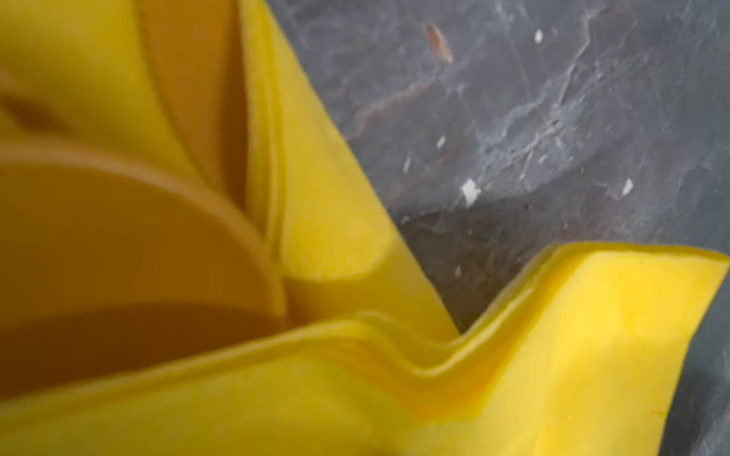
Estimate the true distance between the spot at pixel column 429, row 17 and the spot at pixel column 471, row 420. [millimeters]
Roughly 63 mm.

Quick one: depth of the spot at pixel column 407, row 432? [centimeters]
Roughly 7.4 cm.

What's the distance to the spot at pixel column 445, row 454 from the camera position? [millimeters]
Roughly 78 mm.

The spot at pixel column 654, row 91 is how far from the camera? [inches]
Roughly 4.4 in.

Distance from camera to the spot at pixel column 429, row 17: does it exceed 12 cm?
Nope.

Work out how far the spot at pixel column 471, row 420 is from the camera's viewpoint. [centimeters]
Roughly 7.9 cm.

